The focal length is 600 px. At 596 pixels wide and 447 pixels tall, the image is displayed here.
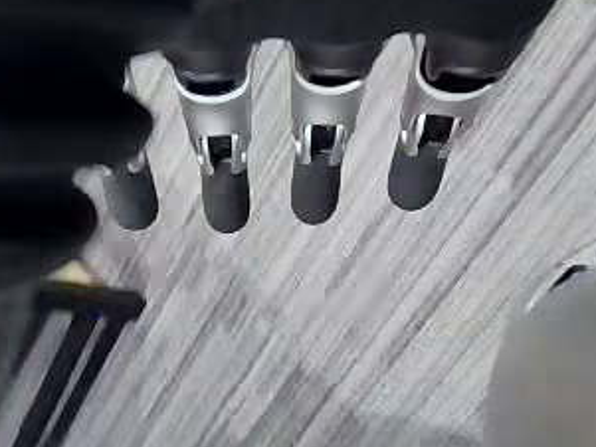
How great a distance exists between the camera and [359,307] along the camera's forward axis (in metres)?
0.729

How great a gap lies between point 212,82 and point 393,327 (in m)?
0.601

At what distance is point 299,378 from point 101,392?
1.201 feet

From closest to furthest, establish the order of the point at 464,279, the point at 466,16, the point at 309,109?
the point at 466,16
the point at 309,109
the point at 464,279

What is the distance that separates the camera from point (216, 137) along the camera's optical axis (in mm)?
167

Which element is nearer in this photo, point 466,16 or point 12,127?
point 12,127

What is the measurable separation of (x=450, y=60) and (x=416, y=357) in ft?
1.970

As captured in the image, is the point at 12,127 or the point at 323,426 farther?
the point at 323,426

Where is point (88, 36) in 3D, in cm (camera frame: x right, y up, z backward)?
(-1.9, 1.7, -5.4)

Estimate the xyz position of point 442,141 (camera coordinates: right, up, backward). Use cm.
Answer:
(3.6, 2.0, -16.3)

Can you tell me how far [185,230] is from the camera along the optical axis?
0.878m

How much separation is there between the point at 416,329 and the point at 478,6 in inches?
24.60

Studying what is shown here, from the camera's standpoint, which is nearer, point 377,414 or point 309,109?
point 309,109

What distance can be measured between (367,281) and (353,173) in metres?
0.135

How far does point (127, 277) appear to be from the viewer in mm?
922

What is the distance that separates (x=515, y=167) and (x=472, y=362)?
208 mm

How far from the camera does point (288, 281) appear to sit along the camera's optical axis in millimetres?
783

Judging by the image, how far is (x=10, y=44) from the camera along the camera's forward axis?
4.8cm

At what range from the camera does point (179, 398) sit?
84.1 centimetres

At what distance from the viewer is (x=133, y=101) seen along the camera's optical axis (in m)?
0.066

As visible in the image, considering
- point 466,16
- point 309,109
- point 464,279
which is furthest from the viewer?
point 464,279

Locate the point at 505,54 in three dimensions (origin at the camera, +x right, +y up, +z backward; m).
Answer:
(0.037, 0.030, -0.120)

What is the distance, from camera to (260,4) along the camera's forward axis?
0.269ft
